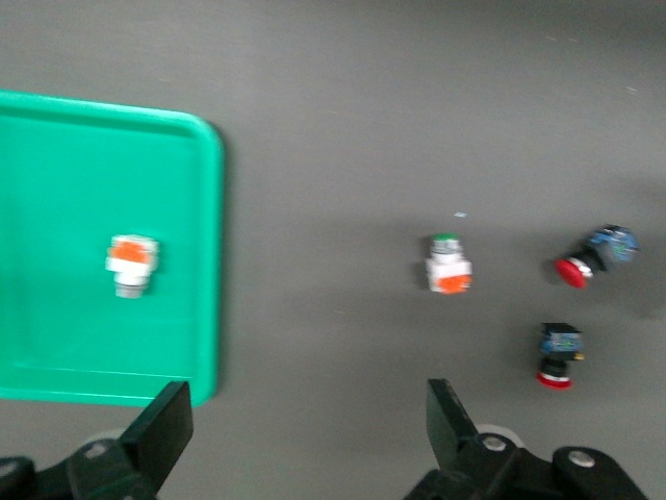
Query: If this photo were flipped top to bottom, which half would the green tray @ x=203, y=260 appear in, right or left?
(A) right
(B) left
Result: B
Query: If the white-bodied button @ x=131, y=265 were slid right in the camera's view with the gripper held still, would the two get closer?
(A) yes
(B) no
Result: A
